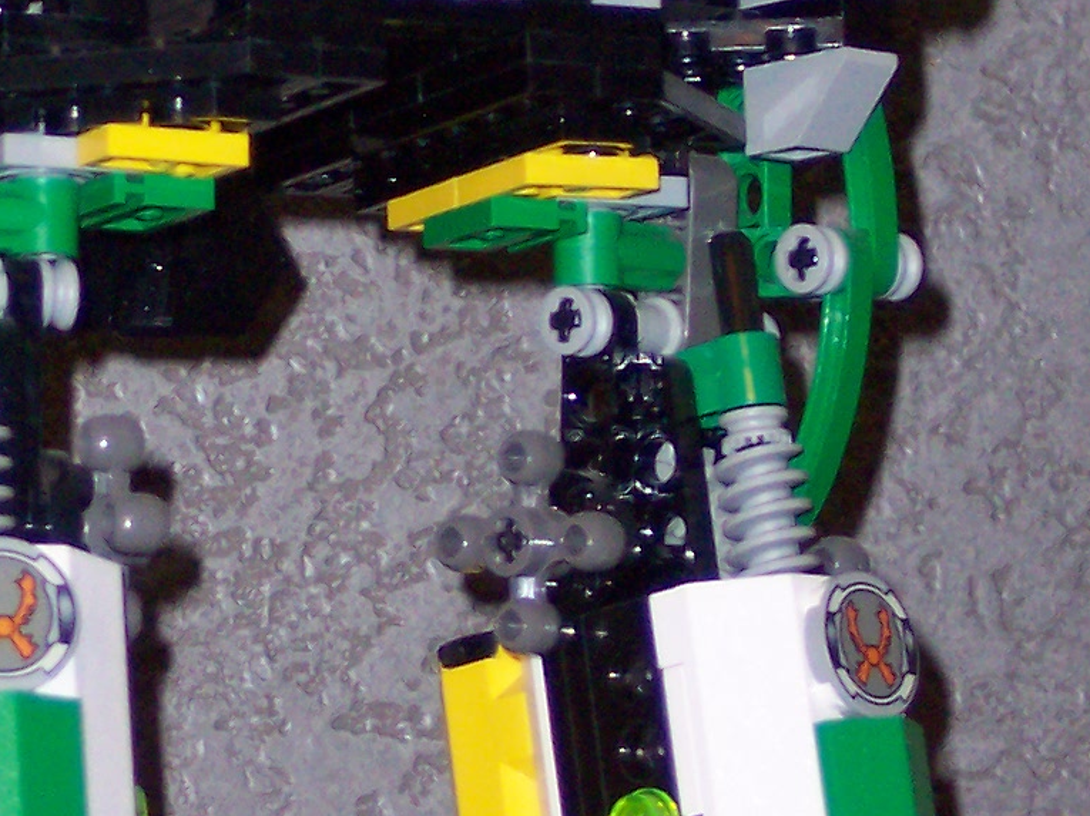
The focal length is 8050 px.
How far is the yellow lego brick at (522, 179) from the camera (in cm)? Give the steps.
Edge pixels: (389, 201), (657, 159)
Actual size: about 2.9 cm
Size in pixels = sqrt((657 - 389)^2 + (201 - 159)^2) = 271 px
Depth = focal length * actual size / size in pixels = 8050 * 2.9 / 271 = 86.1 cm
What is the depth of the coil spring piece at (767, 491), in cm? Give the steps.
Edge pixels: (744, 407), (772, 575)
Actual size: about 1.9 cm
Size in pixels = sqrt((772 - 744)^2 + (575 - 407)^2) = 170 px
Depth = focal length * actual size / size in pixels = 8050 * 1.9 / 170 = 90.0 cm
